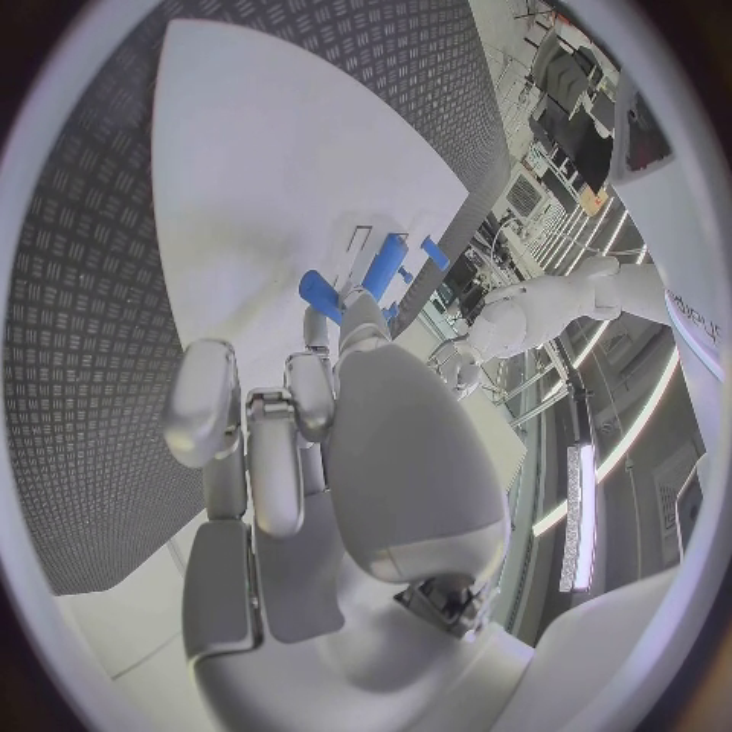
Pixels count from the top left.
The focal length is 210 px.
Need depth of the longer blue block located at column 383, row 264 from the camera. Give it in centimetres. Roughly is fine. Reply in plain English. -> 17 centimetres, roughly.
What depth does the camera see the point at column 282, row 170 at (centimetres)? Roughly is fine. Reply in plain English. -> That's 8 centimetres.
Is the point at column 439, row 165 less than 40 centimetres away from where the picture was taken? (yes/no) -> yes
Tell me which of the point at column 427, row 337 and the point at column 482, row 195 is more distant from the lens. Reply in plain English. -> The point at column 427, row 337 is deeper.
